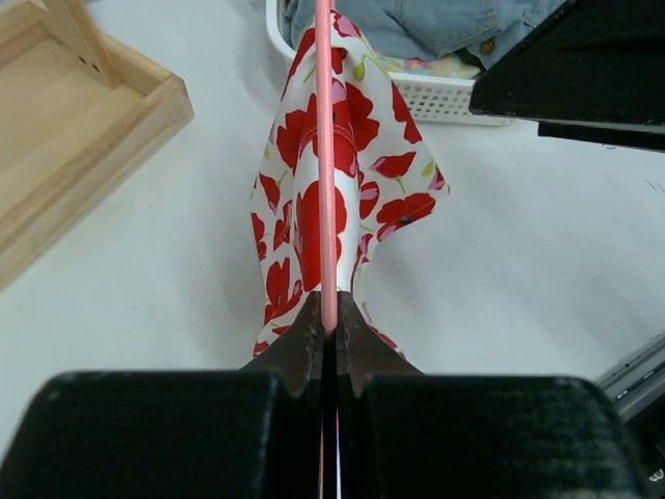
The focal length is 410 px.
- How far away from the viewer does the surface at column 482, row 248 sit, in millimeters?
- 433 mm
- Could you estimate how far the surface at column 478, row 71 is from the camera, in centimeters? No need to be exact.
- 51 cm
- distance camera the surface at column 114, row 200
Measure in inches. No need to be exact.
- 16 in
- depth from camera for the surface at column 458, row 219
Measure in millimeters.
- 446 mm
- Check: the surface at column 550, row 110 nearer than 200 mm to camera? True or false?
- true
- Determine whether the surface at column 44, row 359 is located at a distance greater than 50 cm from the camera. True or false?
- false
